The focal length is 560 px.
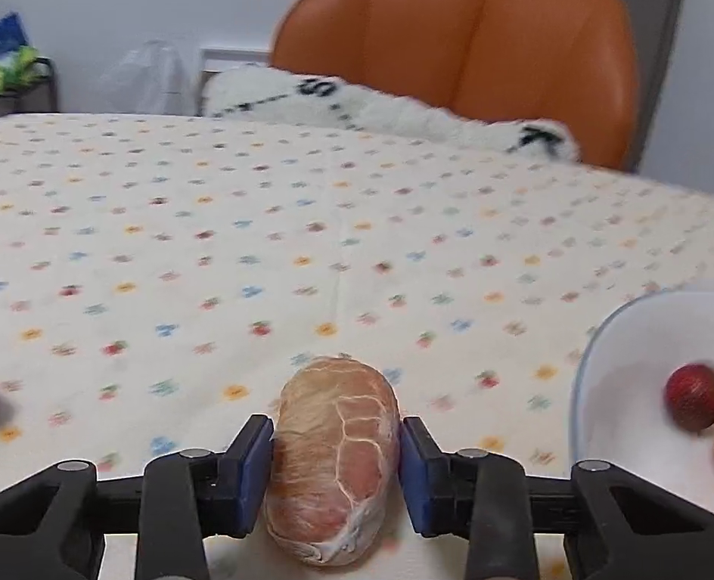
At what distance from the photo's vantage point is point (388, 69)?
0.706 meters

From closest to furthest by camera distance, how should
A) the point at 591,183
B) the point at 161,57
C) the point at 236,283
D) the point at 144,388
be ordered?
1. the point at 144,388
2. the point at 236,283
3. the point at 591,183
4. the point at 161,57

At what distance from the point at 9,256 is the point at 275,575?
20.3cm

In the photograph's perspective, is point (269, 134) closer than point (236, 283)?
No

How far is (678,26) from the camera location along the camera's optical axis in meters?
1.319

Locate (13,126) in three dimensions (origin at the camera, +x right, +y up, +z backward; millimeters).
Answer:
(-273, 131, -377)

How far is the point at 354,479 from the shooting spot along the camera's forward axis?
12.2 centimetres

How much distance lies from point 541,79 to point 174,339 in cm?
57.6

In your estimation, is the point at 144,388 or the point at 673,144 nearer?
the point at 144,388

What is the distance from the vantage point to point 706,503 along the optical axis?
6.10 inches

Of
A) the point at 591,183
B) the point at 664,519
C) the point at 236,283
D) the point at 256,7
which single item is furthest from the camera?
the point at 256,7

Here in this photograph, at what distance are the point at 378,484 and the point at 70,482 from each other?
2.71 inches

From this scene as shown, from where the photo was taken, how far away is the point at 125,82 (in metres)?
1.311

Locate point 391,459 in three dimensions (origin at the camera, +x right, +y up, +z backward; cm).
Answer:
(0.8, -4.1, -13.2)

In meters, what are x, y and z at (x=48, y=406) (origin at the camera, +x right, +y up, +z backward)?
(-0.104, -0.039, -0.168)

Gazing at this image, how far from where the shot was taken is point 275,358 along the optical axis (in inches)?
7.97

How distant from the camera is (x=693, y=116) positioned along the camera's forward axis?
1.278m

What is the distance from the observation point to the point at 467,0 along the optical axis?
0.658 metres

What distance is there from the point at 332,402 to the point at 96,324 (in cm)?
11.8

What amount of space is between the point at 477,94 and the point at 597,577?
69.8cm

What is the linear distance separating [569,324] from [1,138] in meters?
0.400

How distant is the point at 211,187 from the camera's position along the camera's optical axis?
1.015 feet

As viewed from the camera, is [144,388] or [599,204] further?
[599,204]
